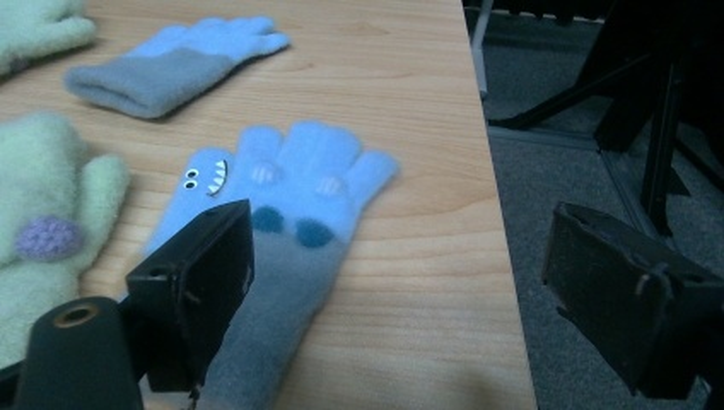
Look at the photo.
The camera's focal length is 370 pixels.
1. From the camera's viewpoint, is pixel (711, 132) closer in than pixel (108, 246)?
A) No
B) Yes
A) No
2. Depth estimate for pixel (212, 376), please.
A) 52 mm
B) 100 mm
B) 100 mm
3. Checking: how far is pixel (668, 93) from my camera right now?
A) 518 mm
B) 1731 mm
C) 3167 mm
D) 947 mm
D) 947 mm
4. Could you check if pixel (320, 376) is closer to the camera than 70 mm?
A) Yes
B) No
B) No
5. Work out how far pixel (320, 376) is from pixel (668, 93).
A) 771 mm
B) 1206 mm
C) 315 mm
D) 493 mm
B) 1206 mm
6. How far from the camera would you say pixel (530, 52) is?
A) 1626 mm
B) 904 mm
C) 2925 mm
A) 1626 mm
